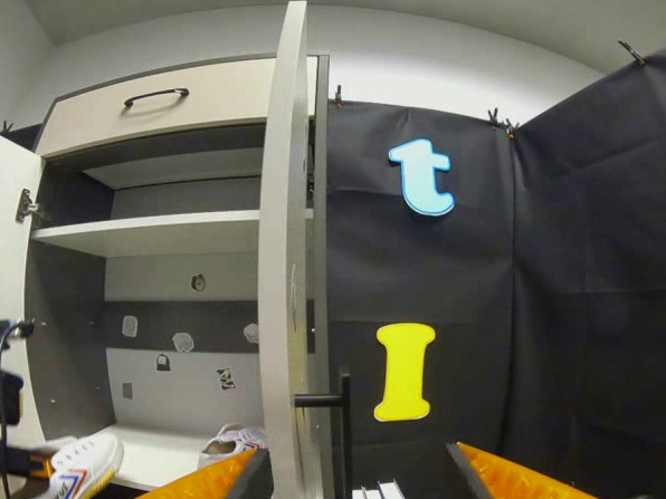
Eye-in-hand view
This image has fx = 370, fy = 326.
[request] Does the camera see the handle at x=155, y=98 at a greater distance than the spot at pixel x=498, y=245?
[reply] No
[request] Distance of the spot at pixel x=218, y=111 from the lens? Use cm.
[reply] 48.9 centimetres
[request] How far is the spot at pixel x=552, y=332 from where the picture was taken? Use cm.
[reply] 84.6 centimetres
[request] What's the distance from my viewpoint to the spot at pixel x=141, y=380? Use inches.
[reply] 26.5 inches
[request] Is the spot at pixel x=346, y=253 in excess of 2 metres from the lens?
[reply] No
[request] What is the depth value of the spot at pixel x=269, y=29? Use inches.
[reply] 49.8 inches
